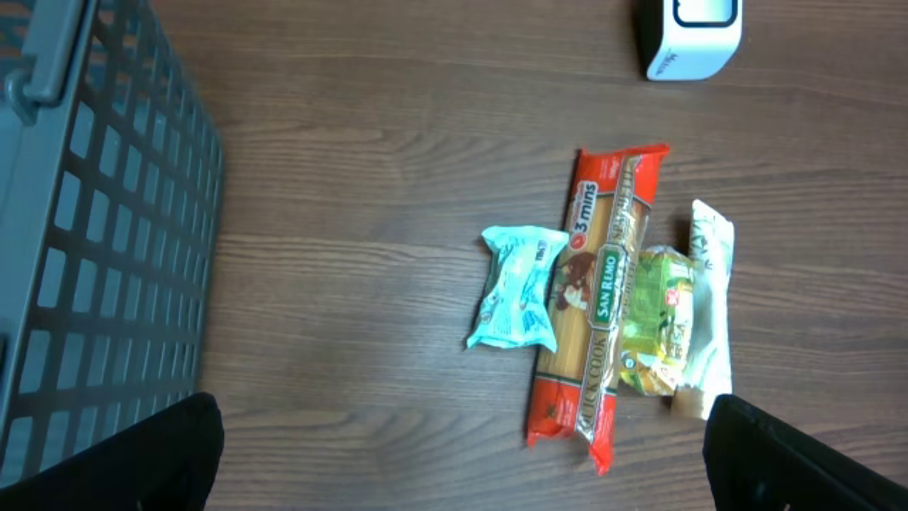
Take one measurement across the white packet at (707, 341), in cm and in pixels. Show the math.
True span ≈ 20.4 cm
Opposite edges: (700, 417), (720, 214)
Span in pixels = √((720 - 700)² + (417 - 214)²) = 204 px
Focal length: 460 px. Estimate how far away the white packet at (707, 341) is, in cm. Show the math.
Depth = focal length × true span / span in pixels = 460 × 20.4 / 204 = 46.0 cm
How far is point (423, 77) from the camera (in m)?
0.51
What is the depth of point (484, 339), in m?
0.42
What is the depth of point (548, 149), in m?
0.50
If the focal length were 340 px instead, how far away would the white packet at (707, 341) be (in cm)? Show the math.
Depth = focal length × true span / span in pixels = 340 × 20.4 / 204 = 34.0 cm
